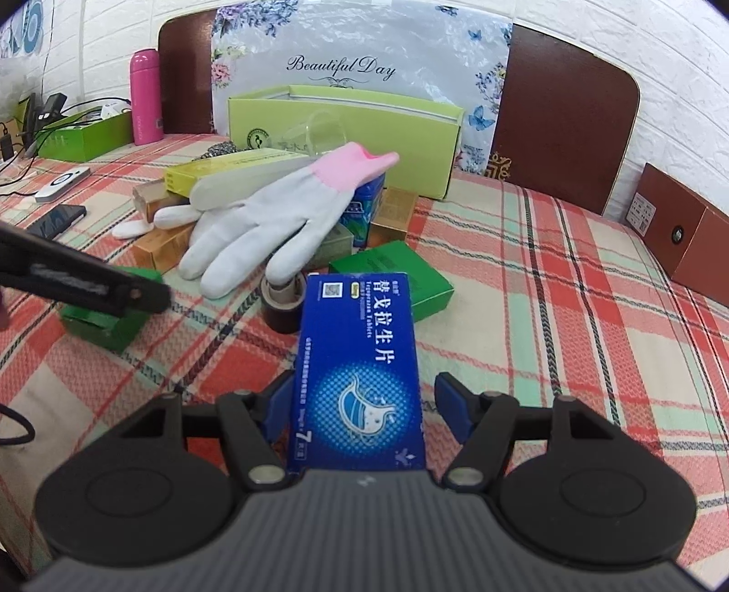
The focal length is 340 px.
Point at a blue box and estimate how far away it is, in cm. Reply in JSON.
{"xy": [355, 405], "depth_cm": 12.4}
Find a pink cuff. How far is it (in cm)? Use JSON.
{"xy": [347, 167], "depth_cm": 24.4}
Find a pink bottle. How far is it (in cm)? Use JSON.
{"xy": [145, 62], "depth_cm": 41.5}
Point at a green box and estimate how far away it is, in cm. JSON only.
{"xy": [431, 293], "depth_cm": 21.5}
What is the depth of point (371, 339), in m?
0.14
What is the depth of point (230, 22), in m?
0.40
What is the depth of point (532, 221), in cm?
35.5
